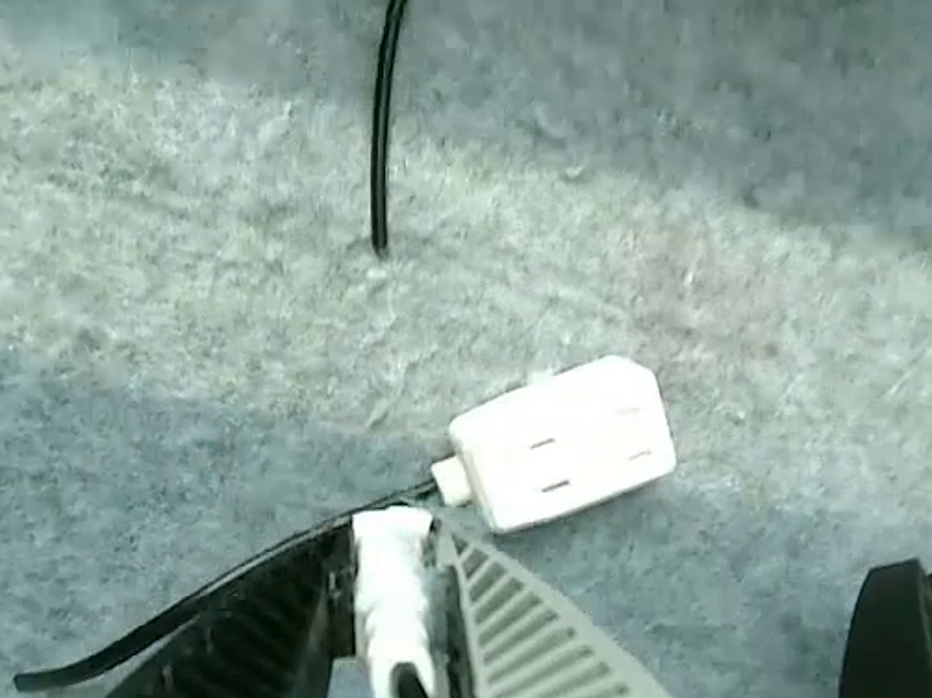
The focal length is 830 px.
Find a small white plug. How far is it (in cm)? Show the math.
Position in the image: (401, 598)
Edges: (356, 616), (425, 614)
Span in the image = √((425 - 356)² + (616 - 614)²) = 69 px
Physical span ≈ 1.0 cm
Depth = focal length · physical span / span in the image = 830 · 1.0 / 69 = 12.0 cm
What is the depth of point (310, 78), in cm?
19.2
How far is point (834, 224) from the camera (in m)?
0.22
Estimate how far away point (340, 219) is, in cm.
20.0
